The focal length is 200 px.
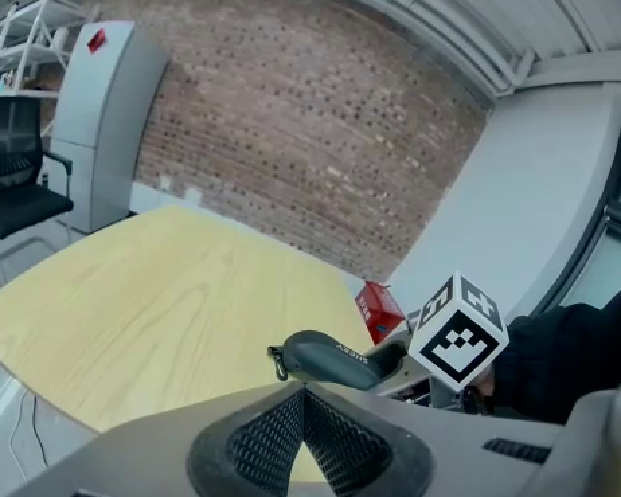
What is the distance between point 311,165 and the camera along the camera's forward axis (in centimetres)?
158.8

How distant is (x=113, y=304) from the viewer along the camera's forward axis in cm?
18.8

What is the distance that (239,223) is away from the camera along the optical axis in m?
1.724

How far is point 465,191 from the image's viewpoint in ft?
4.911

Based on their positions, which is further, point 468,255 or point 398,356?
point 468,255

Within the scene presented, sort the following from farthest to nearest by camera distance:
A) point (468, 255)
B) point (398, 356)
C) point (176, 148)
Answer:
point (176, 148) → point (468, 255) → point (398, 356)

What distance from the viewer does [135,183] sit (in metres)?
1.480

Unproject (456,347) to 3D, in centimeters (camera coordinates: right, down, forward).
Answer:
(12.4, 7.8, 13.6)

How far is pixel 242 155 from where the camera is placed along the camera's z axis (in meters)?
1.521

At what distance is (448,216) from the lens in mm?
1594

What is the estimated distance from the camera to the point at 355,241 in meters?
1.842

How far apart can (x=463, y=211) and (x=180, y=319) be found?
74.75 inches

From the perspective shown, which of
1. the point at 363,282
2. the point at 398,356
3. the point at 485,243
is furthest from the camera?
the point at 363,282

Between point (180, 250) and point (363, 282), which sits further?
point (363, 282)

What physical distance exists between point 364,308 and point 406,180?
3.750ft

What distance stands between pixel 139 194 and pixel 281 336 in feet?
6.771

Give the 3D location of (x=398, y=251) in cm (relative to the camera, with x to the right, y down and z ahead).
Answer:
(85.4, 1.7, 190.6)

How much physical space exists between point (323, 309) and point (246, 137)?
1544mm

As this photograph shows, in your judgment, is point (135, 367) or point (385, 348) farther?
point (385, 348)

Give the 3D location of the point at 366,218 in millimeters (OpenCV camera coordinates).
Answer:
(485, -271, 1768)

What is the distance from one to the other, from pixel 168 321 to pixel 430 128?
2.066 meters

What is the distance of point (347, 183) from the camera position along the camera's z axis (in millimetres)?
1650

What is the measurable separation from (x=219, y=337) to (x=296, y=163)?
155.8 centimetres
